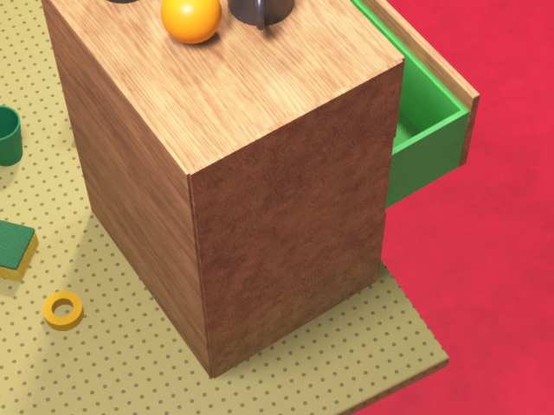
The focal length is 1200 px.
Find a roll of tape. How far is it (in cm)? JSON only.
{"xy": [67, 320], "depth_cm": 174.0}
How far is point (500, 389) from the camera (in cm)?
250.4
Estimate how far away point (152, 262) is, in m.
1.67
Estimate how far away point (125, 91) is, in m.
1.36
